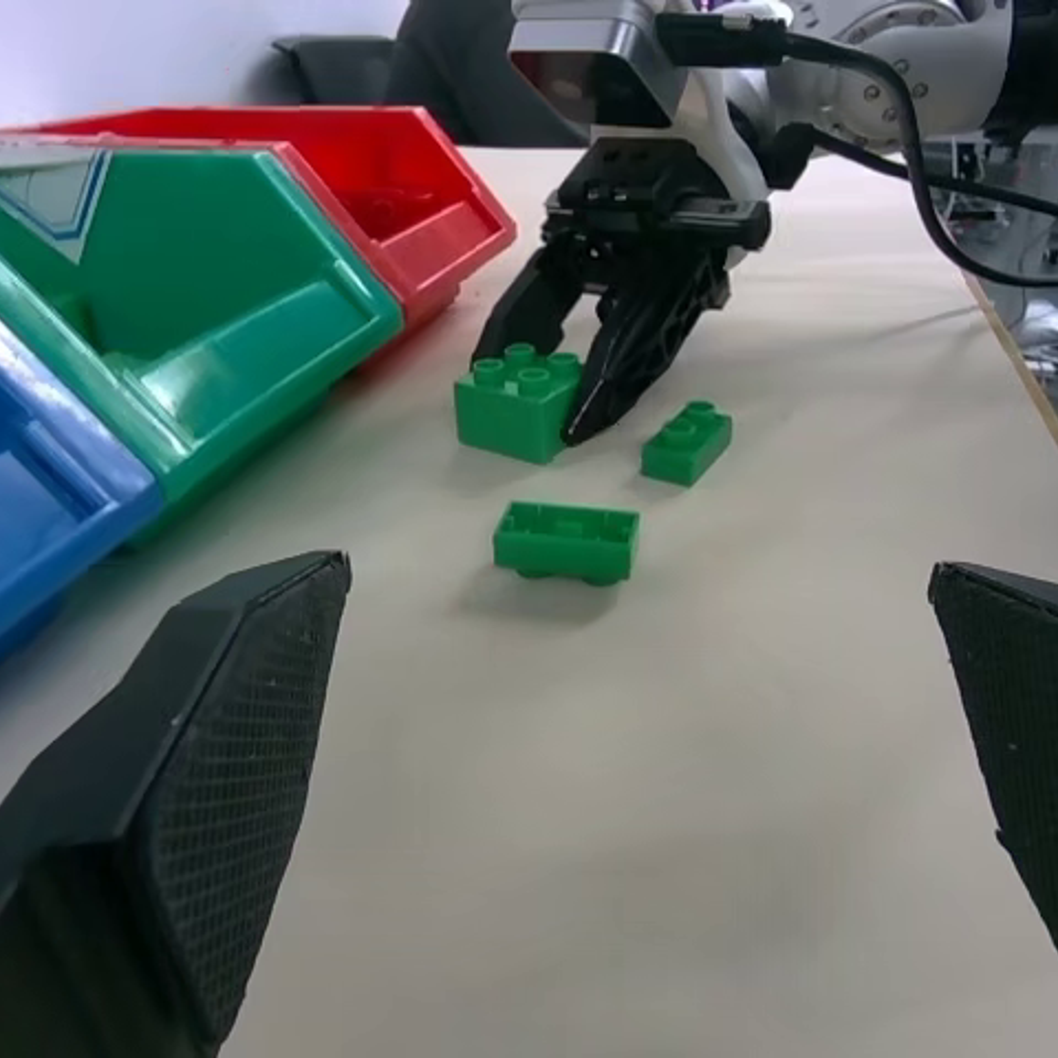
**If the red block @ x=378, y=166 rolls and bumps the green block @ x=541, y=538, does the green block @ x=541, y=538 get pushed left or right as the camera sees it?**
right

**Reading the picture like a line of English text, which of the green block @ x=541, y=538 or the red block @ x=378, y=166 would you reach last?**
the green block

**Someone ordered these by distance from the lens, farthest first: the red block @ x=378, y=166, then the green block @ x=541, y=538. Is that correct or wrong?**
correct

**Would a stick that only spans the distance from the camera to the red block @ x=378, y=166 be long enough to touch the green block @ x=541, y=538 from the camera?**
yes

